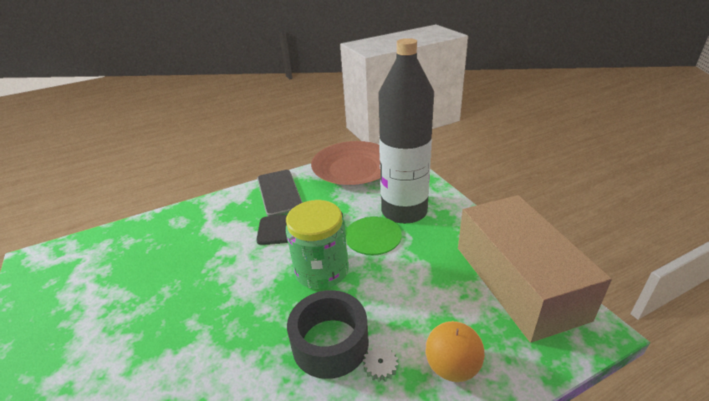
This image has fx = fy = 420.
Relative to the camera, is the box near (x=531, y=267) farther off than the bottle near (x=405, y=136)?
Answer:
No
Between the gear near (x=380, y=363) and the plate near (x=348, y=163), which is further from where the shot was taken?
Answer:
plate
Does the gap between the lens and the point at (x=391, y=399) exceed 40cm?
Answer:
Yes
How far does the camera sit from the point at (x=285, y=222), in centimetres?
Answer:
77.8
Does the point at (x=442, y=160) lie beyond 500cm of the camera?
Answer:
No
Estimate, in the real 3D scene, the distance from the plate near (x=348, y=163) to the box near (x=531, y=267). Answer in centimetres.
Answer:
49.5
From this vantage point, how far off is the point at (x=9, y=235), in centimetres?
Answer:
226.4
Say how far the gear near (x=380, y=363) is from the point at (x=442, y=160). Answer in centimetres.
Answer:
219.9
